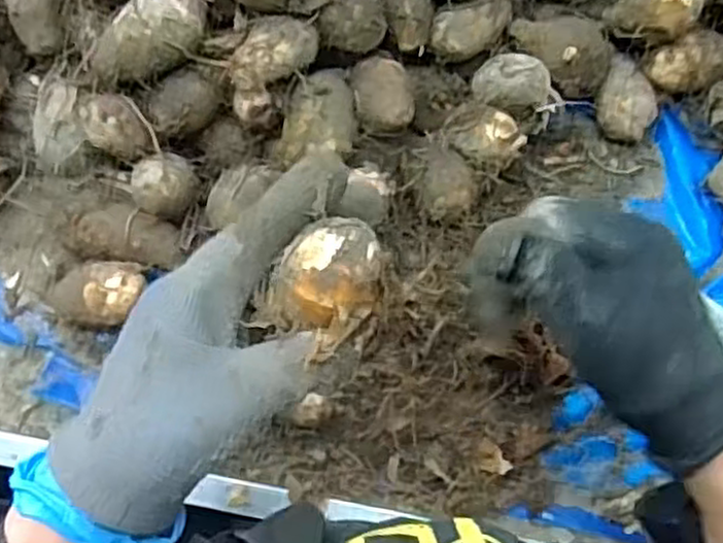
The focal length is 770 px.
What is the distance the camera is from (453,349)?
18.71 inches

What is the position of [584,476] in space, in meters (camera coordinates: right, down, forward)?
(0.139, 0.128, 0.483)

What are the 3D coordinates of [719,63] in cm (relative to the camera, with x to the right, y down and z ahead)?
(23.3, -13.5, 49.9)

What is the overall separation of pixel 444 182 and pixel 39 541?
30.6cm

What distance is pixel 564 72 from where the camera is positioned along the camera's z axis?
19.21 inches

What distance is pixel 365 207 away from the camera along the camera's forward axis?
308 mm

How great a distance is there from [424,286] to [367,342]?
5.0cm

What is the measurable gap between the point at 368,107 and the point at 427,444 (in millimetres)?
209

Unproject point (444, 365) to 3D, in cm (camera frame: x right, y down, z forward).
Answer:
(5.1, 5.8, 47.6)

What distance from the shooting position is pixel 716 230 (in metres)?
0.512

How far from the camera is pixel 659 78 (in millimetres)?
508

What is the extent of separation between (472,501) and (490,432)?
43 mm

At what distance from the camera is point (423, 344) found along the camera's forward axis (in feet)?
1.561

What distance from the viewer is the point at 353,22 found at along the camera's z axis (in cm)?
44.8

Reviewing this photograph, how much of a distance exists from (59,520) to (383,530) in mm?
125

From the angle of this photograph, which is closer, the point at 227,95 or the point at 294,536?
the point at 294,536

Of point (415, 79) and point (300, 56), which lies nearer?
point (300, 56)

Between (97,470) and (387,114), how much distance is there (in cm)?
26.9

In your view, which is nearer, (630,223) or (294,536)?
(630,223)

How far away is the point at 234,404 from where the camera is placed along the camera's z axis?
0.908ft

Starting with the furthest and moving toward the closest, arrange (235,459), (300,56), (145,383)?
1. (235,459)
2. (300,56)
3. (145,383)

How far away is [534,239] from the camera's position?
0.284 m

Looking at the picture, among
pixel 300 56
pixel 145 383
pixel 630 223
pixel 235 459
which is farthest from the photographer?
pixel 235 459
